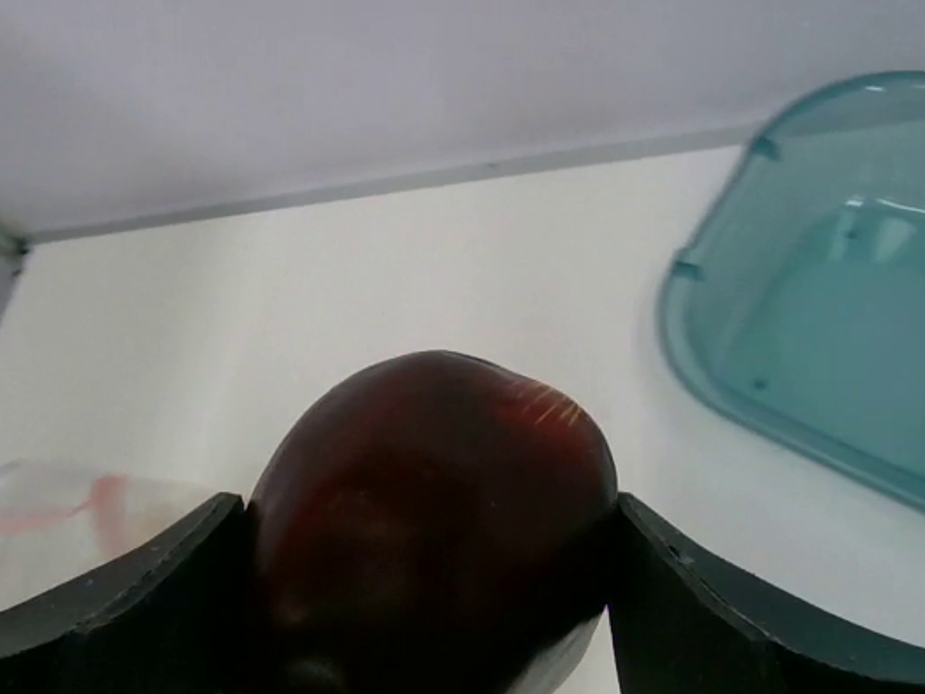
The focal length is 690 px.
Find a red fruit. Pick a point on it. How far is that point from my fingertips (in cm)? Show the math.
Where the fingertips would meet: pixel (426, 507), depth ≈ 14.9 cm
Red fruit: pixel (434, 505), depth ≈ 10.7 cm
Forward = object depth - fingertip depth = 10.7 - 14.9 = -4.2 cm
Right of the fingertips ≈ 0.2 cm
Down from the fingertips ≈ -0.6 cm
Total distance = √(forward² + right² + down²) = √((-4.2)² + 0.2² + (-0.6)²) = 4.2 cm
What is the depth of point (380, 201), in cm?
63.7
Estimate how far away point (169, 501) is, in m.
0.57
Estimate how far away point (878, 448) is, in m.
0.41
